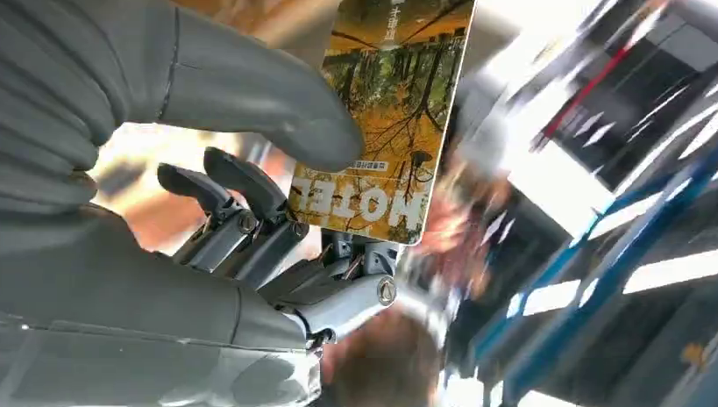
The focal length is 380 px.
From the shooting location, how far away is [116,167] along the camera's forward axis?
0.506m

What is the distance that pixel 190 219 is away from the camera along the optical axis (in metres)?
0.647

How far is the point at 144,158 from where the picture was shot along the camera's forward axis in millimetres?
526

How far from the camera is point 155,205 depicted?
59.1 centimetres

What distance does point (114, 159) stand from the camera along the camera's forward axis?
49.5cm

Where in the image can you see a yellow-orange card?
(387, 117)
